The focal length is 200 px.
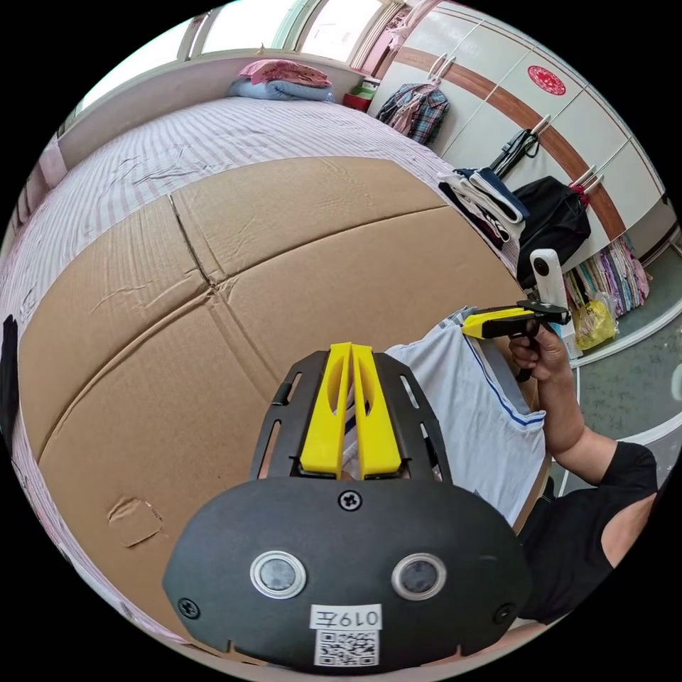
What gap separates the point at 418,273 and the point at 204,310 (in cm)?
44.2

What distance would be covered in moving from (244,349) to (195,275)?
0.165 meters

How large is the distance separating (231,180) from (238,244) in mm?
261

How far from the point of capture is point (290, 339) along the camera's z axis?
295 millimetres

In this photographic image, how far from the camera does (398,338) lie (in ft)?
1.167

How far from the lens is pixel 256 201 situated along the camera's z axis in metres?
0.360

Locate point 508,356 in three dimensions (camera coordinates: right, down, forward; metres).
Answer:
(0.461, 0.031, 0.455)

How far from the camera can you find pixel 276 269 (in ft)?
1.063

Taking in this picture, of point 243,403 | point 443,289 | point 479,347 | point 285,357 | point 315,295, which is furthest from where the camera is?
point 443,289

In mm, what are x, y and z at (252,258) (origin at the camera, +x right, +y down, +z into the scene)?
(-165, -155, 316)

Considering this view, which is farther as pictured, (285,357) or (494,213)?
(494,213)

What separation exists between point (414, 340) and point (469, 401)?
163 millimetres

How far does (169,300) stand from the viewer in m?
0.245

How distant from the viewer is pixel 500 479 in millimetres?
320

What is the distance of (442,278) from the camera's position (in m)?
0.465

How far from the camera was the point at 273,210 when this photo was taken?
366 mm

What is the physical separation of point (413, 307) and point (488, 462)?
377mm

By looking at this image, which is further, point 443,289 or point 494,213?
point 494,213

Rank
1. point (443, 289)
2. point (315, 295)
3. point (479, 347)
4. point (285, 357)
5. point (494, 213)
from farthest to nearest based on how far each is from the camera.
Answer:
point (494, 213) > point (443, 289) > point (479, 347) > point (315, 295) > point (285, 357)

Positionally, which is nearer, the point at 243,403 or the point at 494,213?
the point at 243,403

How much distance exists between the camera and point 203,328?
0.256m

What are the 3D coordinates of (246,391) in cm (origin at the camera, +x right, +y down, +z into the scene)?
(-13.5, 6.2, 25.2)

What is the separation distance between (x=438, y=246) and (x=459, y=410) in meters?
0.465
